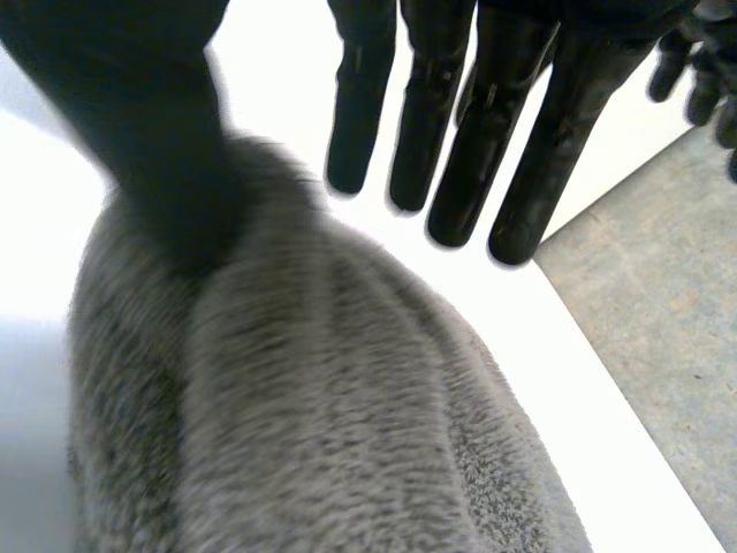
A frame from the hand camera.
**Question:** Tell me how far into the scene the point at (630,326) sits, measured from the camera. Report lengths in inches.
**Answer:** 28.6

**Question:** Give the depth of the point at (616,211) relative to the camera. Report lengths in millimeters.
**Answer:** 828

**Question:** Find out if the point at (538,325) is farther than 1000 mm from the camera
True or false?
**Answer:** False

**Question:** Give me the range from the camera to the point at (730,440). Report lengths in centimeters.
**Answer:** 58.1

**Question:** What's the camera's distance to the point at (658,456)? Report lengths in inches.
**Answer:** 23.9

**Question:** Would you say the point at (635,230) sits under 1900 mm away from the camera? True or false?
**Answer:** True

